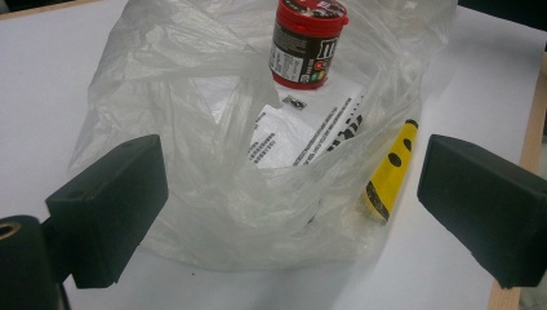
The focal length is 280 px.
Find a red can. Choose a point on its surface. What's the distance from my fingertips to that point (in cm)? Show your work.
Where the fingertips would meet: pixel (298, 160), depth ~ 11.2 cm
Red can: pixel (307, 41), depth ~ 25.3 cm
Forward = object depth - fingertip depth = 25.3 - 11.2 = 14.1 cm
Right of the fingertips ~ 2.1 cm
Down from the fingertips ~ -10.4 cm
Distance = sqrt(forward**2 + right**2 + down**2) = sqrt(14.1**2 + 2.1**2 + (-10.4)**2) = 17.6 cm
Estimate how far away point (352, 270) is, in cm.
16.9
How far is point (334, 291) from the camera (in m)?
0.159
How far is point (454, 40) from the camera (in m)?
0.441
